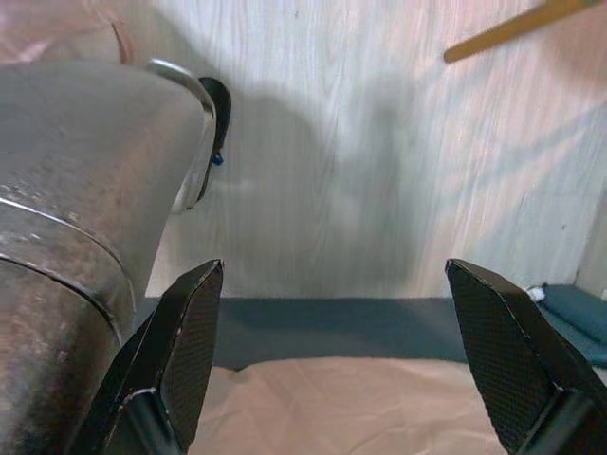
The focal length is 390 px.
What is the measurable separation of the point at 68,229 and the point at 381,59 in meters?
0.606

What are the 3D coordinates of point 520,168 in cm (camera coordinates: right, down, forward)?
(40.6, -10.2, 72.2)

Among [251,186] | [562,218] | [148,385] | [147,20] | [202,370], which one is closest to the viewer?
[148,385]

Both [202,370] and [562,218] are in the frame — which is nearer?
[202,370]

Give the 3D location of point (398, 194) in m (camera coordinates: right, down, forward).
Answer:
(0.170, -0.049, 0.693)

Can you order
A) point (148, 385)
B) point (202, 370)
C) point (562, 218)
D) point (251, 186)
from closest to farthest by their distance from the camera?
point (148, 385)
point (202, 370)
point (251, 186)
point (562, 218)

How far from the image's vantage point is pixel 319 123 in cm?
62.9

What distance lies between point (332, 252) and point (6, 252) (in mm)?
640

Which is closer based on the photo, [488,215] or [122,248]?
[122,248]

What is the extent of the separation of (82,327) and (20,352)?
0.039 feet

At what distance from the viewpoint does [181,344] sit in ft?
0.250

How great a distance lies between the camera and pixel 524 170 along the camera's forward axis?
2.378ft

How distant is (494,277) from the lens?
95mm

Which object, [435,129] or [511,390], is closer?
[511,390]

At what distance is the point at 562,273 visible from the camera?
81.1cm

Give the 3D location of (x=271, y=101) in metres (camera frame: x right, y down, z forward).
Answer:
(-0.052, -0.190, 0.606)

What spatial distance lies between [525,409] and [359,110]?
0.601 meters

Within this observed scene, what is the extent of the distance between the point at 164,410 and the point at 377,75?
62.9cm

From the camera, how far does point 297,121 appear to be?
24.52 inches

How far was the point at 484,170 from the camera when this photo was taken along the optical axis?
70.9cm

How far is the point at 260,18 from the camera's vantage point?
0.564 metres

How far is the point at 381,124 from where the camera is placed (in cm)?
64.6
